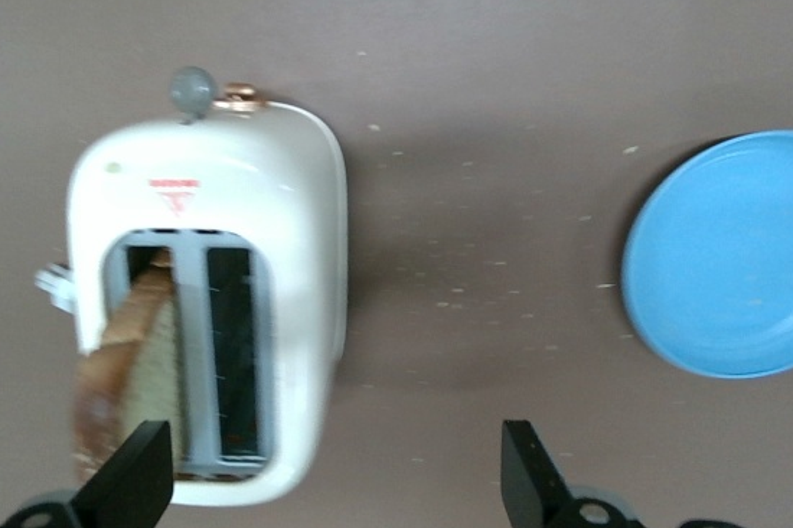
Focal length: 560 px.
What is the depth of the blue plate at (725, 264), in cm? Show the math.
True size ≈ 19.2 cm
Edge pixels: (726, 140), (726, 377)
Size in the image = 377 − 140 = 237 px
Distance = focal length × true size / size in the image = 560 × 19.2 / 237 = 45.4 cm
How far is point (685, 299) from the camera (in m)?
0.45
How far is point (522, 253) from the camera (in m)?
0.45
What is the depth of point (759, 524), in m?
0.51
